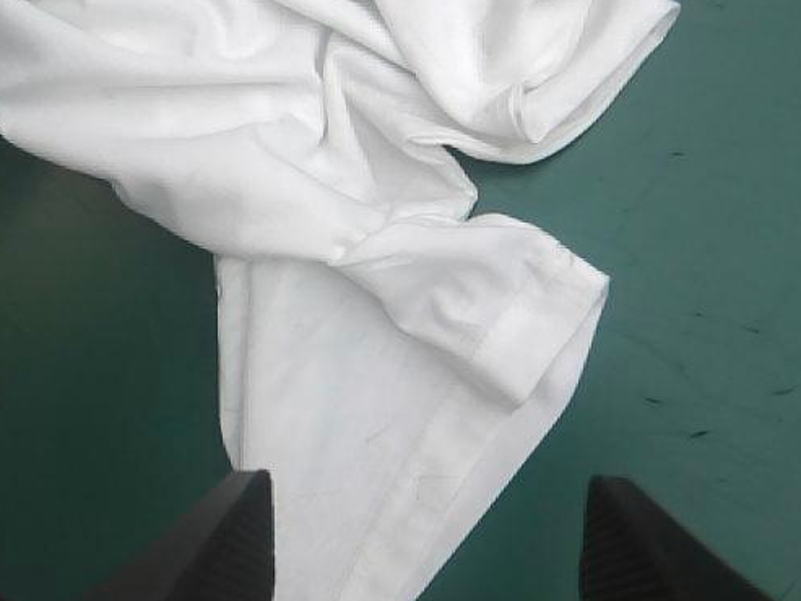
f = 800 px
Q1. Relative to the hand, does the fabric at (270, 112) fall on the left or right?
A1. left

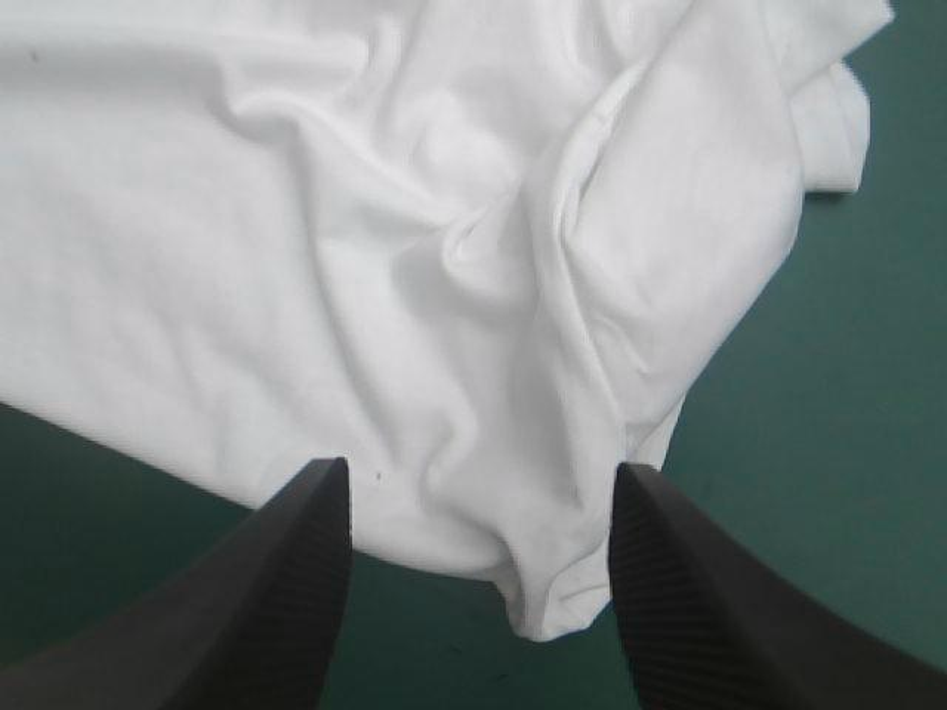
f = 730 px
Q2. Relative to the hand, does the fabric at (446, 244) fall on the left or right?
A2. left

